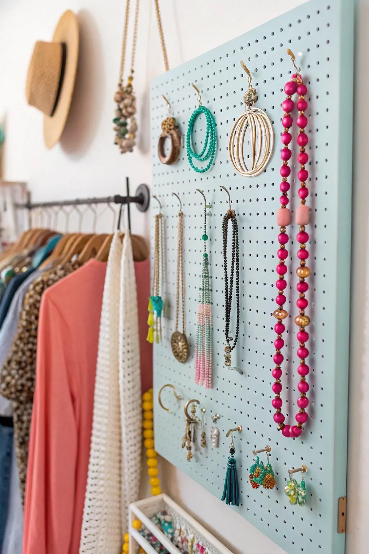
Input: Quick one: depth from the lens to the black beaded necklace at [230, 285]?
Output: 96.7 centimetres.
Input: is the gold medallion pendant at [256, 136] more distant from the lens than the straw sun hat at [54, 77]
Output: No.
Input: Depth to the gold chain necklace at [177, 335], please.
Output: 110.5 centimetres.
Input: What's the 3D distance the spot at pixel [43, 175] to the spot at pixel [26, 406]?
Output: 67.2 centimetres.
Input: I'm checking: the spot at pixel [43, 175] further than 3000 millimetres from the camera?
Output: No.
